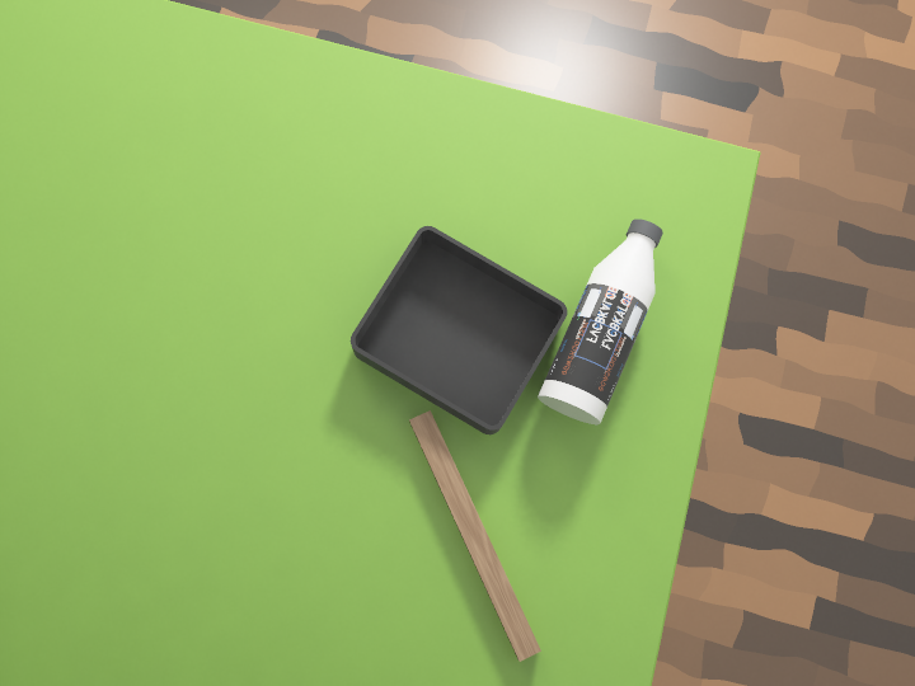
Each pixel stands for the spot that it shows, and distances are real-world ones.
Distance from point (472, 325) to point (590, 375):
12 cm
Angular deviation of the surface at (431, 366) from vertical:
90 deg
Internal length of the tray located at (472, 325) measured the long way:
14 cm
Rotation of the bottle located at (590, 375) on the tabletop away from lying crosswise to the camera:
66 deg
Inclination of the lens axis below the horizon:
78 deg
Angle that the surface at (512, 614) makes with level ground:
0 deg
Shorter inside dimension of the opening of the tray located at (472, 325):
12 cm
